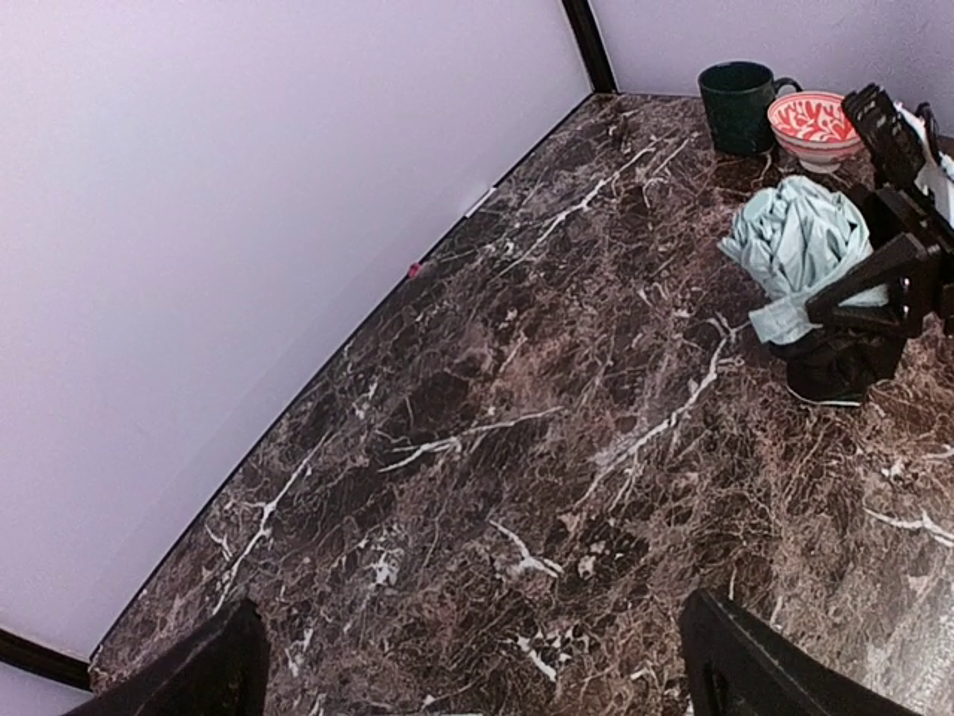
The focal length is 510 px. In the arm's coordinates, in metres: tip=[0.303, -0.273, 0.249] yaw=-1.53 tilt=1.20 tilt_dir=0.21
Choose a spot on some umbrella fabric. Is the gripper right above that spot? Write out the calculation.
Umbrella fabric: pixel (799, 234)
Going straight down, the gripper lands at: (629, 695)
Gap right in the picture ≈ 0.156 m
Gap up in the picture ≈ 0.182 m
Picture right, in the arm's axes = (cos(yaw), sin(yaw)) = (cos(-1.53), sin(-1.53)) = (0.041, -0.999)
Picture up, in the arm's axes = (-sin(yaw), cos(yaw)) = (0.999, 0.041)
Move = gap right * picture right + gap up * picture up = 0.156 * (0.041, -0.999) + 0.182 * (0.999, 0.041) = (0.188, -0.148) m
New position = tip + move = (0.303, -0.273) + (0.188, -0.148) = (0.491, -0.421) m
Distance to move = sqrt(0.188^2 + (-0.148)^2) = 0.239 m
Lined up (within 0.02 m)? 0.239 >= 0.02, so no
